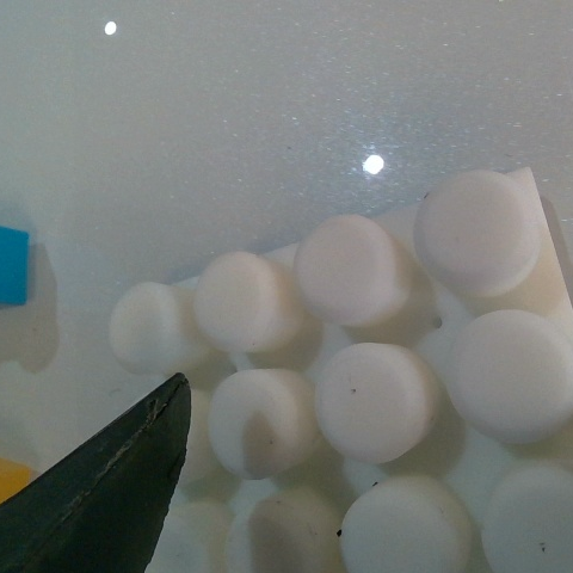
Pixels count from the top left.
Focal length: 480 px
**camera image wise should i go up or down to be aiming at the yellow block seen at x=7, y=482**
Down.

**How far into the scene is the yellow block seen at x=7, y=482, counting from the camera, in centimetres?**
16.4 cm.

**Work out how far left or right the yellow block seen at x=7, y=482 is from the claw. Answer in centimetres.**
Left by 12.8 cm.

